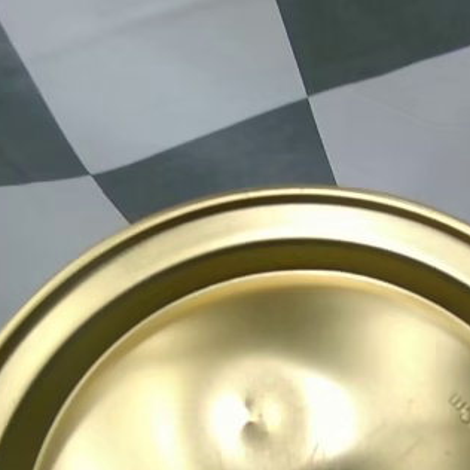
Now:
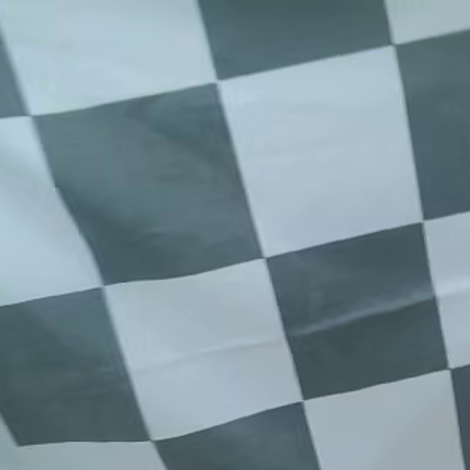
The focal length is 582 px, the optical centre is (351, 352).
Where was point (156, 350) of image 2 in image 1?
[58, 16]
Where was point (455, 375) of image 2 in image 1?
out of view
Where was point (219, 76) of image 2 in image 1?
out of view
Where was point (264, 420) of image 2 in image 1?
[251, 130]
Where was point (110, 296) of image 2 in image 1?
out of view
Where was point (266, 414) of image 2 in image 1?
[255, 120]
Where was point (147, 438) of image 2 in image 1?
[84, 170]
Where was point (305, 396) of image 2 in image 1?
[310, 88]
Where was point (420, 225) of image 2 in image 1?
out of view
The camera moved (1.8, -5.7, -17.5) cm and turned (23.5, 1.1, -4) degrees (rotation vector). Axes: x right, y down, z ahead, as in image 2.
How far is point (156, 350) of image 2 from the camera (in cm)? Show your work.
In image 1: (58, 16)
Lens distortion: too large to triangulate
Estimated depth: about 55.7 cm
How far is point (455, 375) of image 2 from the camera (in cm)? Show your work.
In image 1: out of view, so can't triangulate
Estimated depth: about 61.0 cm
